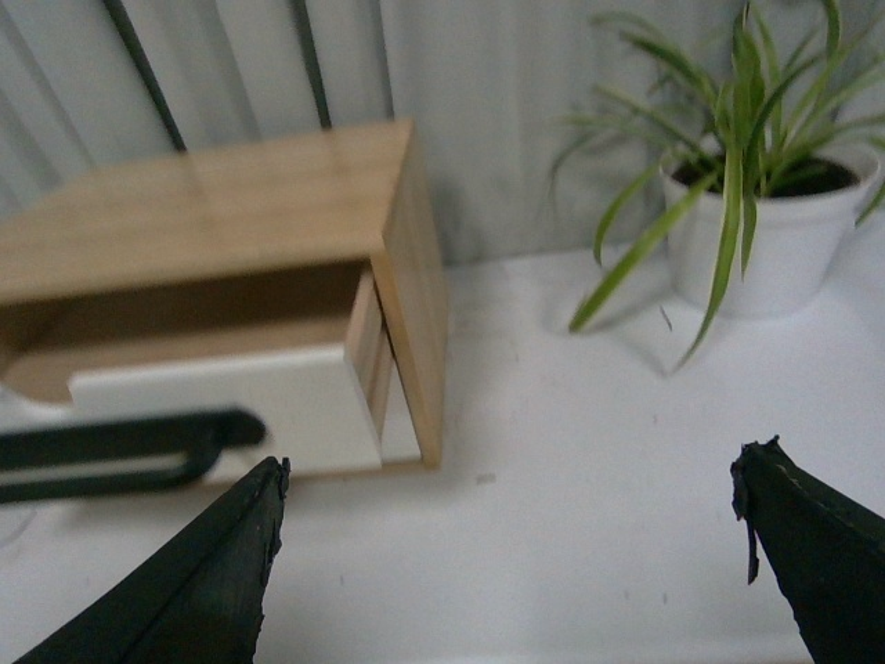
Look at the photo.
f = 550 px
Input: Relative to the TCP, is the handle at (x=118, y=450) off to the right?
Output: no
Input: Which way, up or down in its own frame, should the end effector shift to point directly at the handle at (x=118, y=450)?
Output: down
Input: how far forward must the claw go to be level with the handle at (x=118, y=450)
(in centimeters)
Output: 13.3 centimeters
